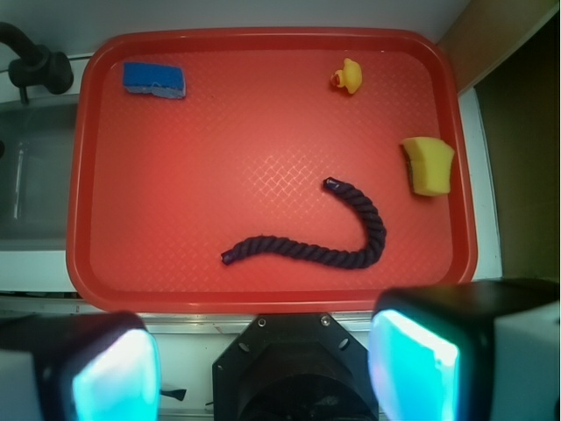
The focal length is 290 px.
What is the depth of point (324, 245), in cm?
29.3
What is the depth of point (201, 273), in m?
0.289
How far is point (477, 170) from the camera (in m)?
0.307
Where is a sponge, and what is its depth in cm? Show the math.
Pixel: (431, 155)
Edges: (428, 137), (428, 195)
Apparent size = 195 − 137 = 58 px
Physical size ≈ 5.8 cm
Distance from the camera = focal length × physical size / apparent size = 290 × 5.8 / 58 = 29.0 cm
